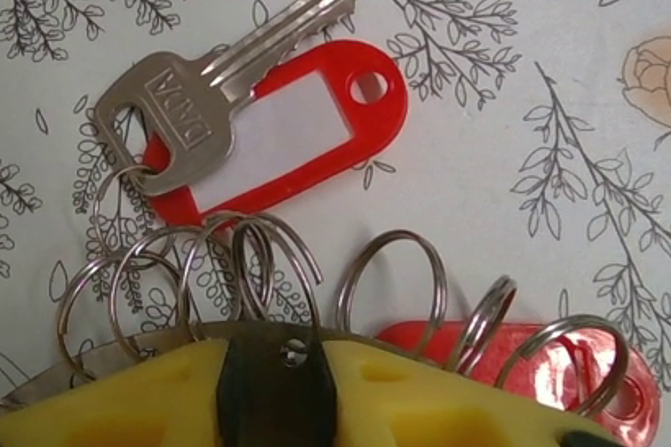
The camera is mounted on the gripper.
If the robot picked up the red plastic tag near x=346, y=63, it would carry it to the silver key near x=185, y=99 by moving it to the left in the frame.
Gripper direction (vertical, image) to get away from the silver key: down.
